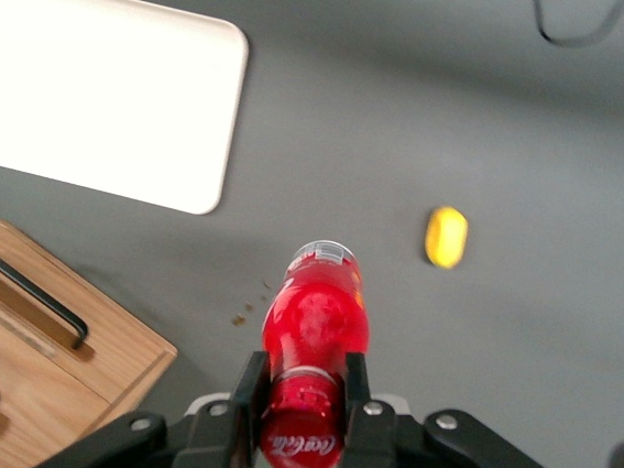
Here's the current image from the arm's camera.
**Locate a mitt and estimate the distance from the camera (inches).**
Can't see any mitt.

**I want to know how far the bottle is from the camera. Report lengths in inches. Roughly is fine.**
6 inches.

